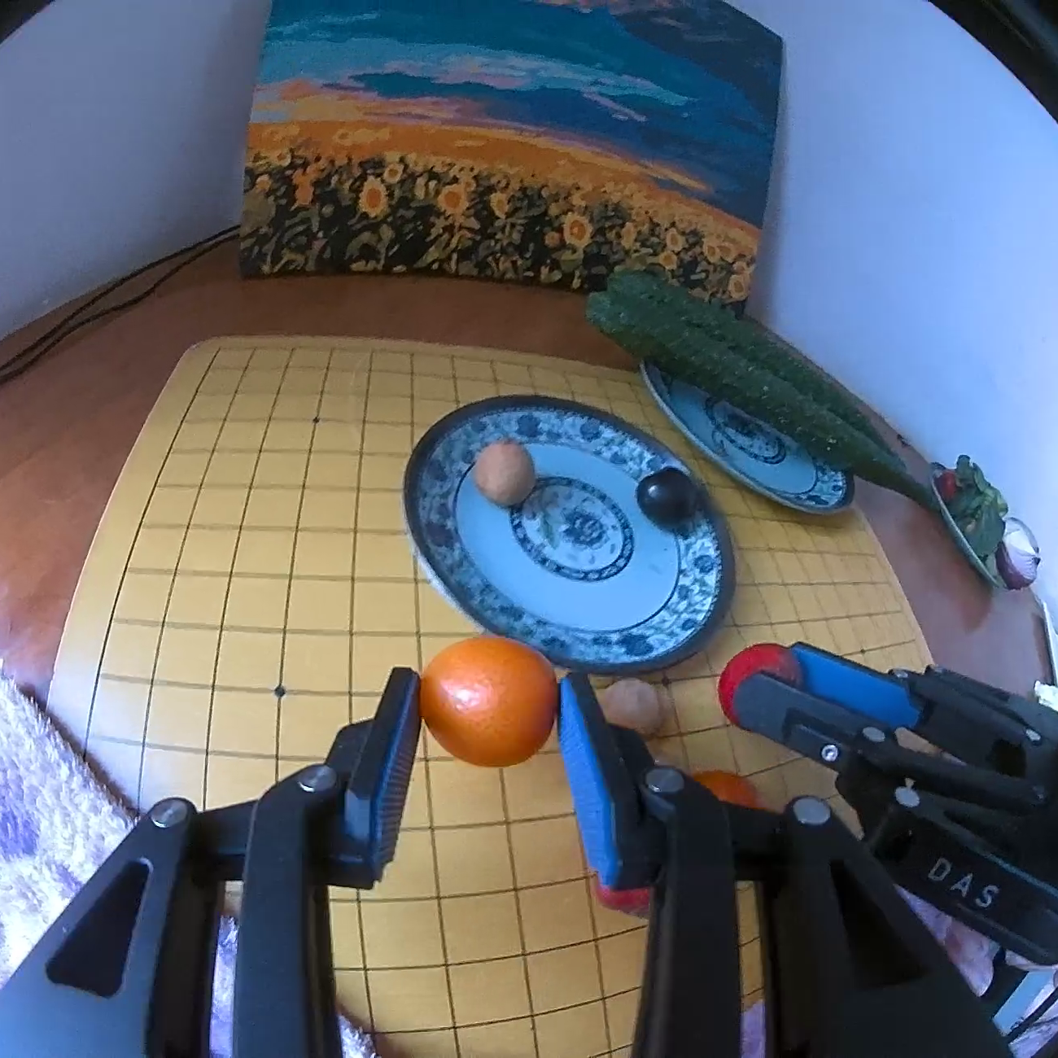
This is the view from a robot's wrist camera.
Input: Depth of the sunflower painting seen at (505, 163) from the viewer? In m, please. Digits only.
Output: 0.308
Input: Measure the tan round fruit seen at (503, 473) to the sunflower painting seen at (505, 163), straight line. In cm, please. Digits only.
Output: 30.2
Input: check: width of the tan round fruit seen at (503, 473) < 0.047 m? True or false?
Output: true
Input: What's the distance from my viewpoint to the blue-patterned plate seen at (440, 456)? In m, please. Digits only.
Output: 0.212
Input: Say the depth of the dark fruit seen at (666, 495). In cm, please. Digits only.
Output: 20.8
